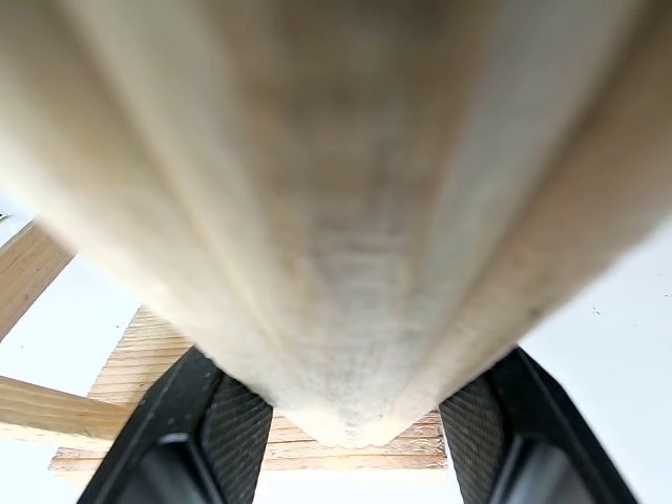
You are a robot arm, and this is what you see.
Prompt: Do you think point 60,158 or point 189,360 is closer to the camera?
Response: Point 60,158

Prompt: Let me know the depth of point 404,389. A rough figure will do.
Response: About 7cm

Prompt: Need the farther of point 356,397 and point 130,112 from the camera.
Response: Point 356,397

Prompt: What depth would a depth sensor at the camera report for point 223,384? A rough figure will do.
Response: About 6cm

